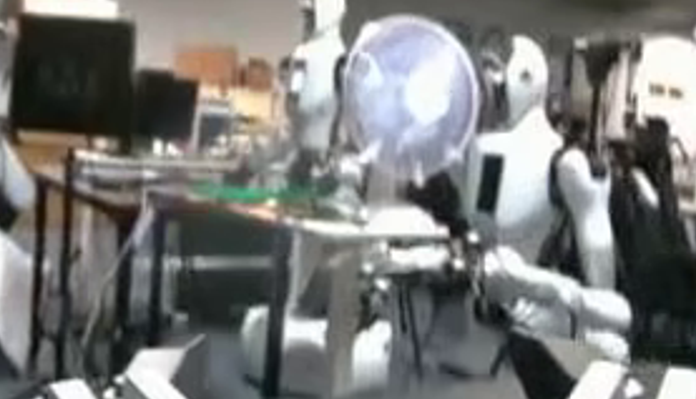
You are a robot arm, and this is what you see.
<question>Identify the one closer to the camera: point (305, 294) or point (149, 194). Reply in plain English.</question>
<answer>point (149, 194)</answer>
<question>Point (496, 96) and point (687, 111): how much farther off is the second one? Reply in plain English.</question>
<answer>Point (687, 111) is farther by 4.93 m.</answer>
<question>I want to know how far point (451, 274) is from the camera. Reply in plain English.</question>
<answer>I'd say 1.78 m.</answer>
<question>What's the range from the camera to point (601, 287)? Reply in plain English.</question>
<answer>Point (601, 287) sits about 1.85 m away.</answer>
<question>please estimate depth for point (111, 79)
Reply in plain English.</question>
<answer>2.15 m.</answer>
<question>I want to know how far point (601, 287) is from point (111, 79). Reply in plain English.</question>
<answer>It's about 1.32 m.</answer>
